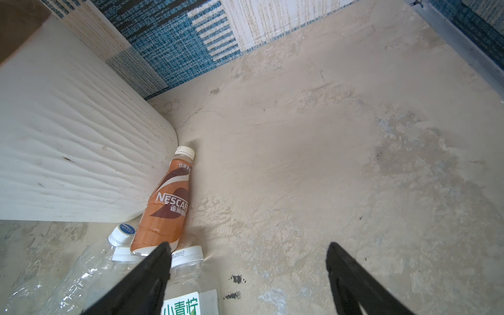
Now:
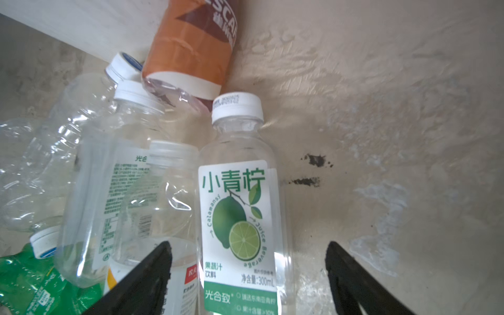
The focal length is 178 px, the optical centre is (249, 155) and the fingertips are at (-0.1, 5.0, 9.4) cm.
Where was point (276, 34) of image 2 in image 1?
[210, 199]
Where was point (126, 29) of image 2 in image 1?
[124, 210]
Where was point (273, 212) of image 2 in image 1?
out of view
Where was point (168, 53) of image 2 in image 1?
[145, 236]
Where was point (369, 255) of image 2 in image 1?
out of view
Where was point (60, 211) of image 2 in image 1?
out of view
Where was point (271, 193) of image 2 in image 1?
[201, 313]
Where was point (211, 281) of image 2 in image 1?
out of view
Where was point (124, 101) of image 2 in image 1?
[117, 262]
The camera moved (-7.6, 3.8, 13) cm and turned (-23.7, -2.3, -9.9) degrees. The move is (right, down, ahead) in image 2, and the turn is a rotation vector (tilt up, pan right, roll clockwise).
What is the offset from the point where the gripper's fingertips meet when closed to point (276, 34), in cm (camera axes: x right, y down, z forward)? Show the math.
Match in image 1: (210, 199)
Lens distortion: small, but non-square pixels can throw off triangulation
Depth ≈ 16.0 cm
Right of the camera ≈ 2.5 cm
Down from the camera ≈ -10.2 cm
Offset = (right, down, depth) - fingertips = (2.5, -10.2, 16.0) - (-0.1, 5.0, 9.4) = (2.6, -15.2, 6.6) cm
Would closing now pinch that exact spot? no
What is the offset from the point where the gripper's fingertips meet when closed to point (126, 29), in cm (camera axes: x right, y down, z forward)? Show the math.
Match in image 1: (124, 210)
Lens distortion: small, but non-square pixels can throw off triangulation
Depth ≈ 16.9 cm
Right of the camera ≈ -11.7 cm
Down from the camera ≈ -11.3 cm
Offset = (right, down, depth) - fingertips = (-11.7, -11.3, 16.9) - (-0.1, 5.0, 9.4) = (-11.6, -16.3, 7.5) cm
Would closing now pinch that exact spot? no
